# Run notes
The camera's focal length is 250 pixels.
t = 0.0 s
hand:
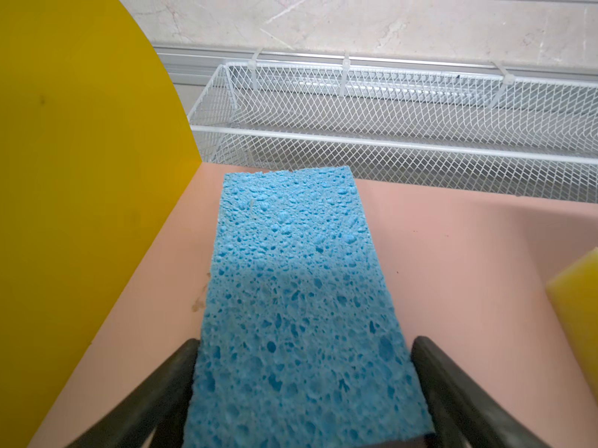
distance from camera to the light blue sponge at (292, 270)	3.9 inches.
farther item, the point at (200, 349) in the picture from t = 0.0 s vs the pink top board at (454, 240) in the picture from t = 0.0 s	The pink top board at (454, 240) in the picture from t = 0.0 s.
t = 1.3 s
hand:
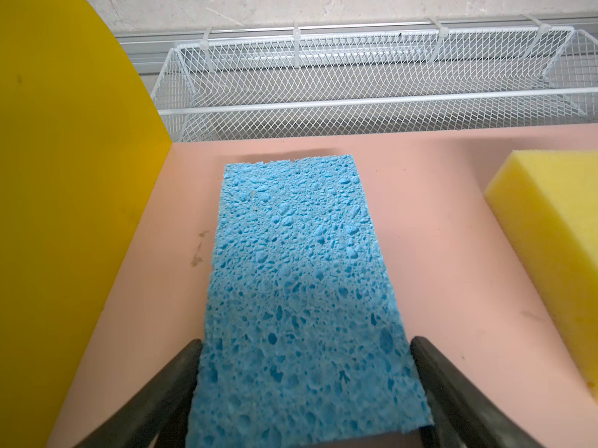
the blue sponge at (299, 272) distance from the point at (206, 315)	1.5 inches.
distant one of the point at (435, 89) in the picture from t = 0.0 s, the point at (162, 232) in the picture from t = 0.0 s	The point at (435, 89) in the picture from t = 0.0 s.
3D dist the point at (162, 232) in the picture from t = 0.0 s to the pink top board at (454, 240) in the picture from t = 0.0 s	6.1 inches.
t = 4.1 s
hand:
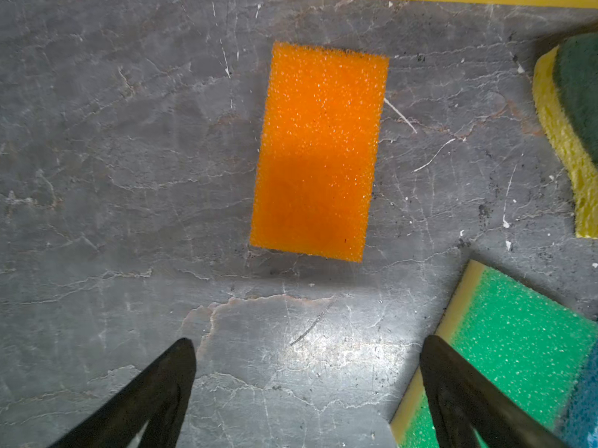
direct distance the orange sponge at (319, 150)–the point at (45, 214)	7.7 inches.
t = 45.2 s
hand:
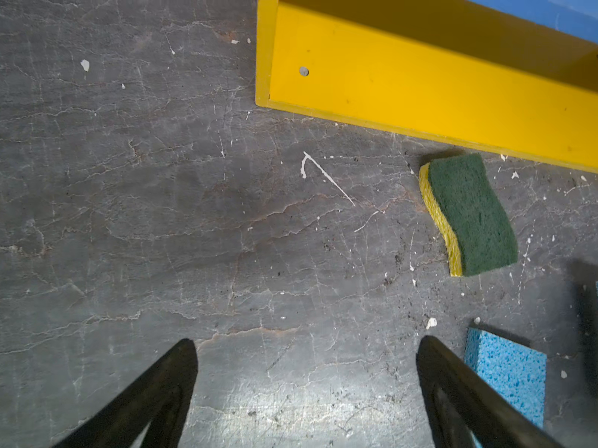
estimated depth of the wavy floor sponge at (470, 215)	9.4 inches.
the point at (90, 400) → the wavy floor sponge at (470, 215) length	13.5 inches.
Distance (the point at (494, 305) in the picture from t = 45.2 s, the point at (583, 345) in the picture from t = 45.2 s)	4.6 inches.
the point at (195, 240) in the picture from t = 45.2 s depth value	8.4 inches.
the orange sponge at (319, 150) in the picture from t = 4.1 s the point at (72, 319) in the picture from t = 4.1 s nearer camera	The orange sponge at (319, 150) in the picture from t = 4.1 s.
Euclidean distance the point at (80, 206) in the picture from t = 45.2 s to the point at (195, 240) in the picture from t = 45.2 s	3.6 inches.
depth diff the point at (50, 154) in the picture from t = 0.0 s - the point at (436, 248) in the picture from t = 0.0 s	-1.8 inches.
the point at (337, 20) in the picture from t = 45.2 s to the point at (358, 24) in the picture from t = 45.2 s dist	1.0 inches.
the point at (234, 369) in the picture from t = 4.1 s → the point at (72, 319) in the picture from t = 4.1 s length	4.6 inches.
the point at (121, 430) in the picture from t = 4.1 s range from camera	2.6 inches.
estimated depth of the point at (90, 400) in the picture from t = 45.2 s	7.3 inches.
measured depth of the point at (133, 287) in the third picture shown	7.0 inches.
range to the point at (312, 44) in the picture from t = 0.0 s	9.5 inches.
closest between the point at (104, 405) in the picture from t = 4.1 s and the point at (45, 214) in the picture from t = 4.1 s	The point at (104, 405) in the picture from t = 4.1 s.
